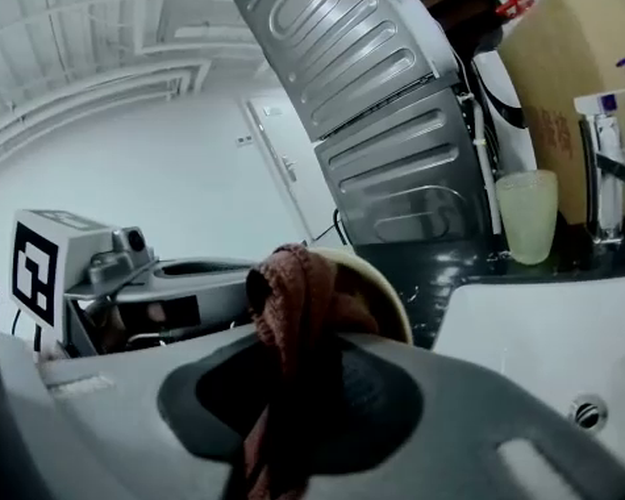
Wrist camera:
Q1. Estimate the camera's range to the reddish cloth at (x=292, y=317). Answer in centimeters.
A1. 8.2 centimeters

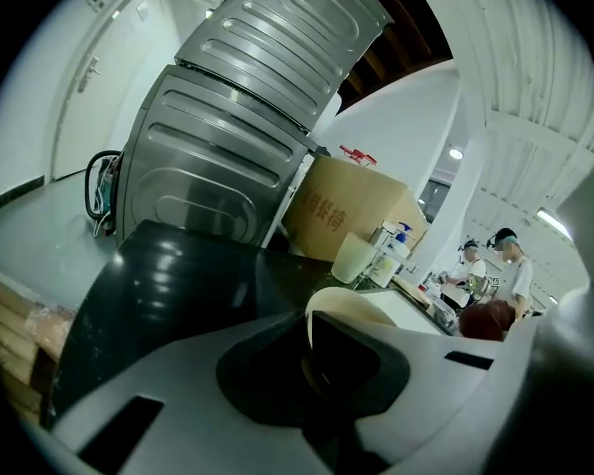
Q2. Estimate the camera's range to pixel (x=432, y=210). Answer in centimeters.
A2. 408.8 centimeters

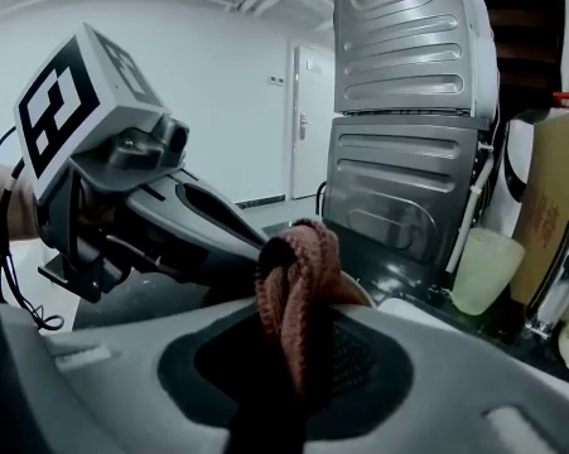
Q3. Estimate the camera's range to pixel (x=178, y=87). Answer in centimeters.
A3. 131.8 centimeters

